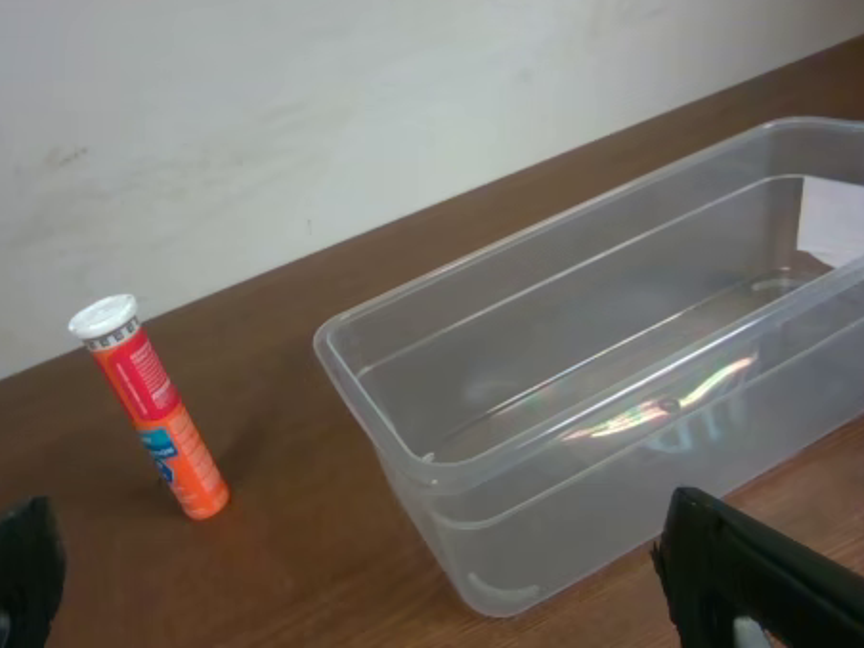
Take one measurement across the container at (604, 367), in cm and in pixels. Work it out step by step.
Actual size ≈ 15.5 cm
Opposite edges: (605, 195), (761, 471)
Size in the image = √((761 − 605)² + (471 − 195)²) = 317 px
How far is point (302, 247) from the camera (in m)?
0.637
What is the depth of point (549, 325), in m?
0.354
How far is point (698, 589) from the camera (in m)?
0.085
